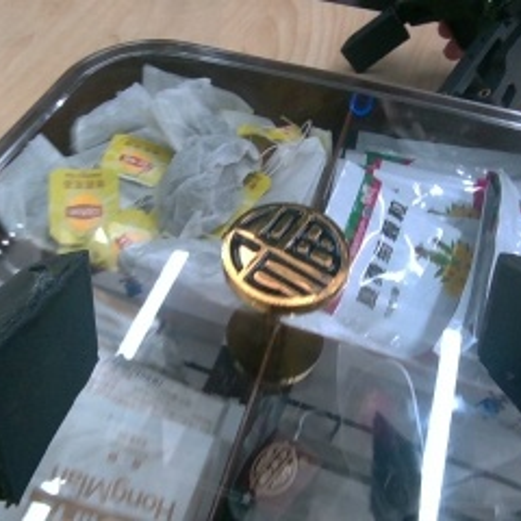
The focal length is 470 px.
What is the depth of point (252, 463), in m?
0.14
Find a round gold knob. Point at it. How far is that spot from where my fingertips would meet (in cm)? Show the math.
Where the fingertips would meet: pixel (285, 292), depth ≈ 11.4 cm
Round gold knob: pixel (285, 257), depth ≈ 12.0 cm
Forward = object depth - fingertip depth = 12.0 - 11.4 = 0.6 cm
Right of the fingertips ≈ 0.1 cm
Down from the fingertips ≈ -0.8 cm
Straight-line distance = sqrt(forward^2 + right^2 + down^2) = sqrt(0.6^2 + 0.1^2 + (-0.8)^2) = 1.0 cm
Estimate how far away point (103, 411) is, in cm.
14.9
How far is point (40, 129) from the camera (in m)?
0.20
